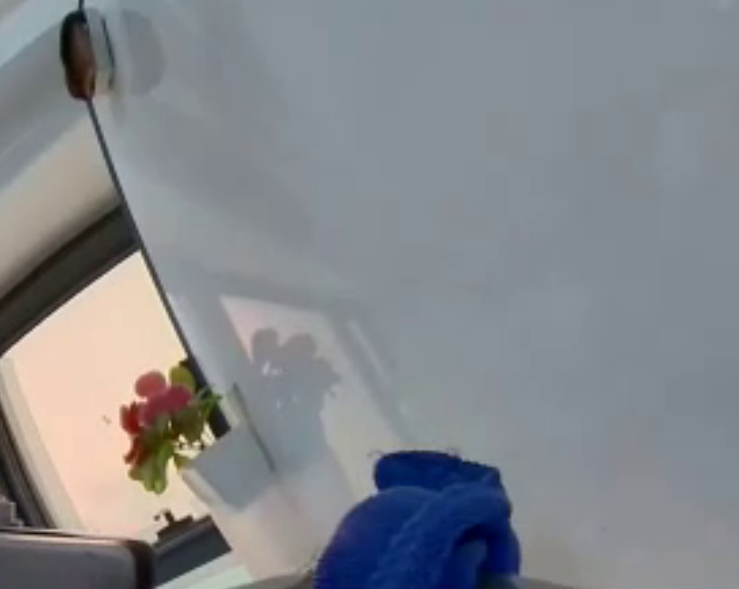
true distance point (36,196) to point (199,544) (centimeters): 92.1
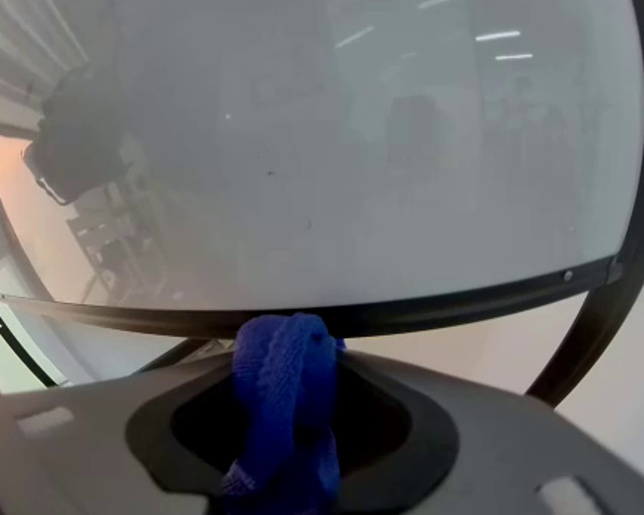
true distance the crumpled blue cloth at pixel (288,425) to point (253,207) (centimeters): 8.2
